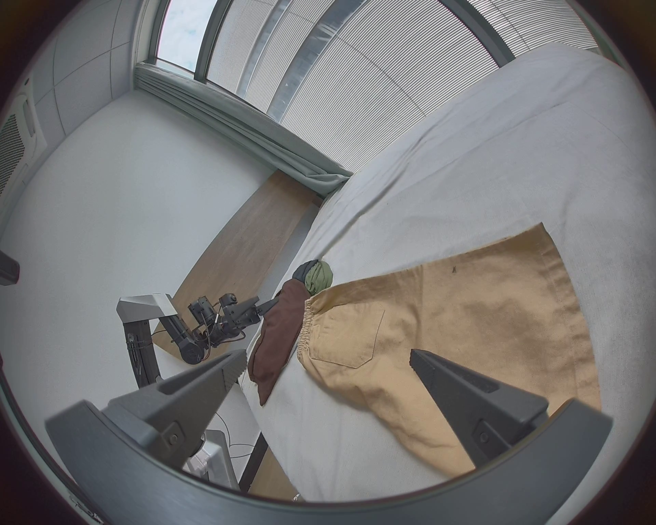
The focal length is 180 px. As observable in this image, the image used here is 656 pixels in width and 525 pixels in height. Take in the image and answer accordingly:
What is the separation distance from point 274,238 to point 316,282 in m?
0.715

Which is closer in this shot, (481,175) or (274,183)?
(481,175)

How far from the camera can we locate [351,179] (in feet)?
3.838

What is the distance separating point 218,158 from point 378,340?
156.1 centimetres

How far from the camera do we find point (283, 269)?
1126mm

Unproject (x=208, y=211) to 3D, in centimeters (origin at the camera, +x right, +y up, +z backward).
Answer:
(-76.8, 33.1, -99.0)

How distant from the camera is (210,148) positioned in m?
1.093

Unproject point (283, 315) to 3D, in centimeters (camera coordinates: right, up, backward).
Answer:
(-14.7, -17.5, -56.9)

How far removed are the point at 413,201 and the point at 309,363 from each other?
0.448 m

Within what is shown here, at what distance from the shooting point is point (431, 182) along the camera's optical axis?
38.4cm

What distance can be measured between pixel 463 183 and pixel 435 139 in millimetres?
347

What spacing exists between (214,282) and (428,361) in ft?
3.468

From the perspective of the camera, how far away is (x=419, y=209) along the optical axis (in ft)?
1.227

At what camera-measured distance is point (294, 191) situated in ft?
4.427

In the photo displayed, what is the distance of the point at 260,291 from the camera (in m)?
1.010

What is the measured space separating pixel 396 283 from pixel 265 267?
91.7 centimetres

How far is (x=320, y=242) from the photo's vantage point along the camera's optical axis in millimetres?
833

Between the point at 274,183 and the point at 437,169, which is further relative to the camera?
the point at 274,183

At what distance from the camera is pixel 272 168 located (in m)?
1.323

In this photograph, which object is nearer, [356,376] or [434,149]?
[356,376]

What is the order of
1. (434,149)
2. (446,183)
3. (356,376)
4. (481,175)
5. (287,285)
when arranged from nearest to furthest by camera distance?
(356,376)
(481,175)
(446,183)
(434,149)
(287,285)

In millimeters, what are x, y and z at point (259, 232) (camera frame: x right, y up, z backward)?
(-447, 197, -1108)

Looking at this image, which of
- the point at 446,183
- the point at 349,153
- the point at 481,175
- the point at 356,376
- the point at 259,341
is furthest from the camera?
the point at 349,153
